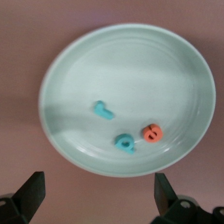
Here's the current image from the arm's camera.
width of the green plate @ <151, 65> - 19.4 cm
